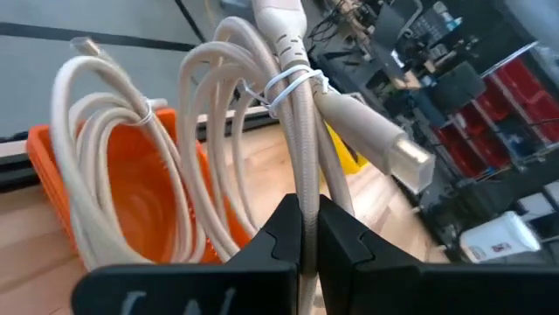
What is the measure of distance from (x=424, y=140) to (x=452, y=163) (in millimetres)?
534

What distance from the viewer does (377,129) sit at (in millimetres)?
84

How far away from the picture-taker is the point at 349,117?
9.0 centimetres

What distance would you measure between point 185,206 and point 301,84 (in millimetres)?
175

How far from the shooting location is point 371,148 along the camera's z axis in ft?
0.278

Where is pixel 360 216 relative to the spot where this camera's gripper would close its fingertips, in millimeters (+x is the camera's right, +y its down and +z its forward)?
(134, 84, 409)

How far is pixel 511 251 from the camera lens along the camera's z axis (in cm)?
304.8

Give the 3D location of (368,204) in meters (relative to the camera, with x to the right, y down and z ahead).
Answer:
(0.172, 0.088, 0.562)

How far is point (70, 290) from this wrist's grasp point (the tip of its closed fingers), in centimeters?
20.2

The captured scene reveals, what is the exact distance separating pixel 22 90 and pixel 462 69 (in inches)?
165.23

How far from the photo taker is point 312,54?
4.305 ft

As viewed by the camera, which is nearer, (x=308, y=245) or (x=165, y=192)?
(x=308, y=245)

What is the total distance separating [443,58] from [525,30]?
868 millimetres

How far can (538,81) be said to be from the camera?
3387 mm

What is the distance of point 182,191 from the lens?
233 millimetres

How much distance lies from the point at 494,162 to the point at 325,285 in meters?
4.712

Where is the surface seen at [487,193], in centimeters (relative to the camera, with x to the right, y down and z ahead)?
(44.5, 7.3, 60.5)

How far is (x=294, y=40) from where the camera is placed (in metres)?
0.102

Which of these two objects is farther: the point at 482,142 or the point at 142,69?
the point at 482,142

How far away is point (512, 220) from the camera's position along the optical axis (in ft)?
9.877

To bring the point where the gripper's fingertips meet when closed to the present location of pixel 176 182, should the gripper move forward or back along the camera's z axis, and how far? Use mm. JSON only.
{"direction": "forward", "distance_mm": 121}

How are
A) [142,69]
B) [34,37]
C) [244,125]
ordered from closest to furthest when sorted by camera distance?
[244,125] < [34,37] < [142,69]

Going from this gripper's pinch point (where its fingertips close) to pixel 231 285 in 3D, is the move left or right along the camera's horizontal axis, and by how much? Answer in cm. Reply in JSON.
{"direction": "left", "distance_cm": 1.7}

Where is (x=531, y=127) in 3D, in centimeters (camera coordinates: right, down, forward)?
(315.3, -41.3, 353.1)

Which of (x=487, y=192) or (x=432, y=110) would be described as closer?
(x=487, y=192)

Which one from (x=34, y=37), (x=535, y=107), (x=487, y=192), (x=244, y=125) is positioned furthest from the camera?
(x=535, y=107)

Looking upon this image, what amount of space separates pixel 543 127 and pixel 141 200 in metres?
4.703
